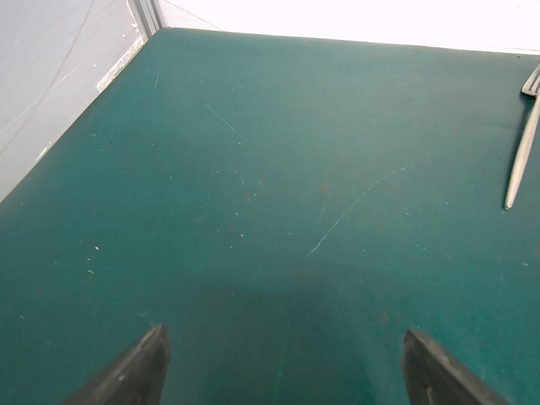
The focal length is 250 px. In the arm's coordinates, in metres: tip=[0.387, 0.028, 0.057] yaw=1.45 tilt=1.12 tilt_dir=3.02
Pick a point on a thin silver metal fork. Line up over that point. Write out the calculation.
Thin silver metal fork: pixel (538, 86)
Spot straight below the gripper: (287, 364)
Gap right in the image ≈ 0.288 m
Gap up in the image ≈ 0.255 m
Image right, in the arm's axes = (cos(yaw), sin(yaw)) = (cos(1.45), sin(1.45)) = (0.121, 0.993)
Image up, in the arm's axes = (-sin(yaw), cos(yaw)) = (-0.993, 0.121)
Move = gap right × image right + gap up × image up = 0.288 × (0.121, 0.993) + 0.255 × (-0.993, 0.121) = (-0.218, 0.317) m
Target = tip + move = (0.387, 0.028) + (-0.218, 0.317) = (0.169, 0.345) m
Length of the move = √((-0.218)² + 0.317²) = 0.385 m
Lined up before the move (within 0.02 m)? 0.385 ≥ 0.02, so no
